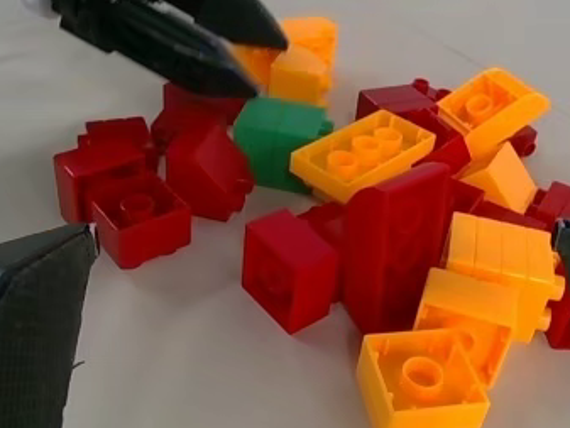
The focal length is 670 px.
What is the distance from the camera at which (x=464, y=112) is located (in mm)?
333

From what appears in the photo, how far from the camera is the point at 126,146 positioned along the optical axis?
27.3cm

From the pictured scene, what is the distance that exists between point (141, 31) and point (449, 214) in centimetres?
14.6

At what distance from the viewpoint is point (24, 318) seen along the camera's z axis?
2.97 inches

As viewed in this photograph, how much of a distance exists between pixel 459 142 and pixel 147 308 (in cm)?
15.5

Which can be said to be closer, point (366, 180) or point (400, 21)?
point (366, 180)

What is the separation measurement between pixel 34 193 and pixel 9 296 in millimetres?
238

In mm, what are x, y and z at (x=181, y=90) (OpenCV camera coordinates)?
(-47, -57, 306)

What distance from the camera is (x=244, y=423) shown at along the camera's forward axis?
0.689ft

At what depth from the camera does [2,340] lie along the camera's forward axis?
0.230 feet

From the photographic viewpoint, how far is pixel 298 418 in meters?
0.213

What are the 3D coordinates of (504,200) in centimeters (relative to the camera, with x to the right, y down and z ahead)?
(9.5, -0.6, 28.6)

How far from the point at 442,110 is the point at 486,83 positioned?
3.1 centimetres

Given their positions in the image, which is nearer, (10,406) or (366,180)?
(10,406)

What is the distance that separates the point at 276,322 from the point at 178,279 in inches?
1.72

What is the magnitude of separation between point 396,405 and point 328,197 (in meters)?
0.104

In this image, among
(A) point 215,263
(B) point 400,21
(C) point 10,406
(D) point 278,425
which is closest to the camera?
(C) point 10,406

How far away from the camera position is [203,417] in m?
0.212

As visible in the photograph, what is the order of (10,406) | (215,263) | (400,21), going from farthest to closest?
(400,21) → (215,263) → (10,406)

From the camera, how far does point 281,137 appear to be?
11.56 inches

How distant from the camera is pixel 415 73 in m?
0.426

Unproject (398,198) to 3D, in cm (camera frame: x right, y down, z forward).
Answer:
(3.7, -0.5, 22.0)

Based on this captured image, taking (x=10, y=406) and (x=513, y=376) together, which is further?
(x=513, y=376)
